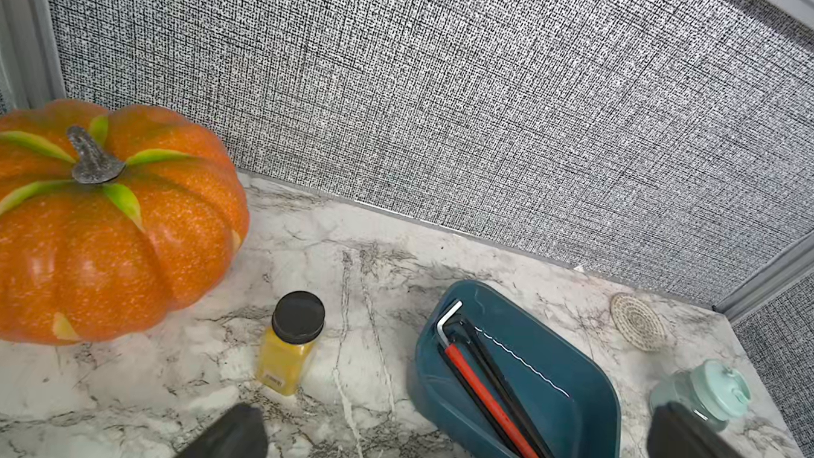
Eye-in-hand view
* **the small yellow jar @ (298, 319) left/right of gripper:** Left
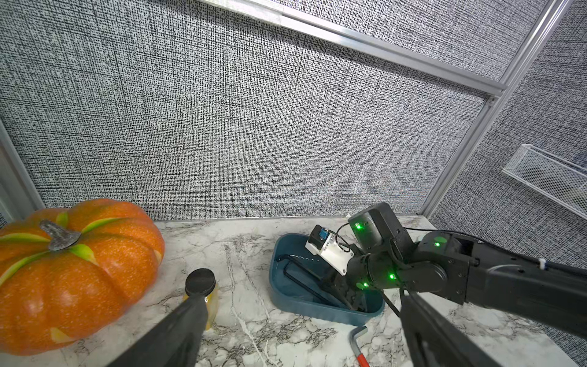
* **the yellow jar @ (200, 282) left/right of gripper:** Left
